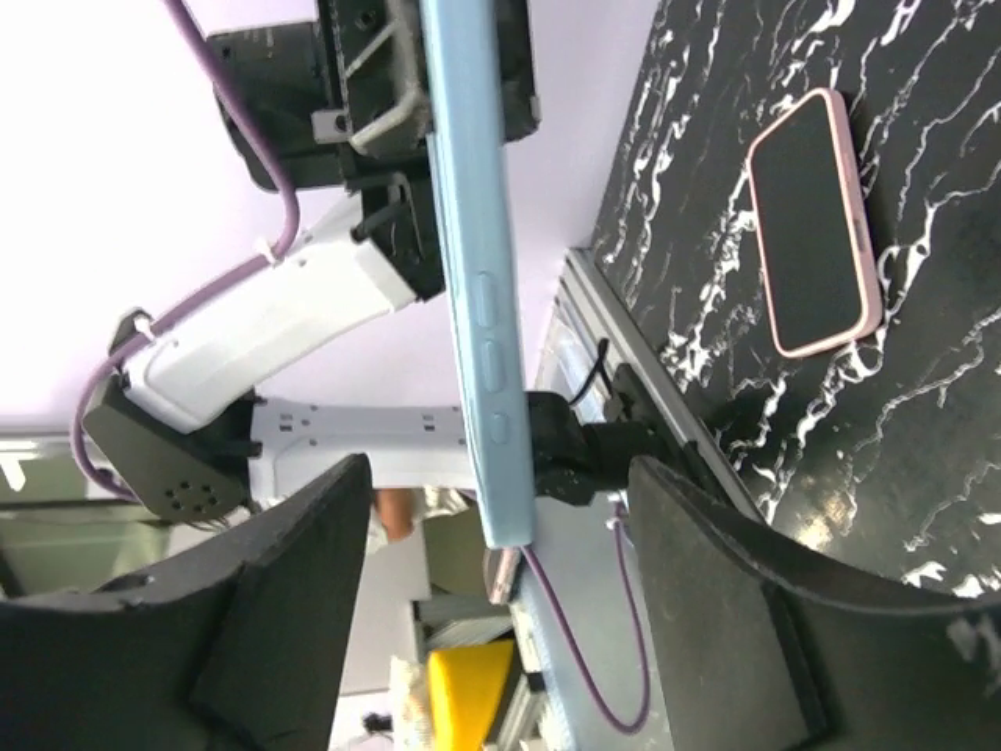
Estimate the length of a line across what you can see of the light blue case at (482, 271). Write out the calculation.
Real size: about 1.5 cm
Endpoints: (446, 275), (513, 269)
Size in pixels = sqrt((513 - 446)^2 + (275 - 269)^2) = 67 px
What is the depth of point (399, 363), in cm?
83.3
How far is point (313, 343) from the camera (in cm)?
35.0
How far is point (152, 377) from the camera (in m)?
0.347
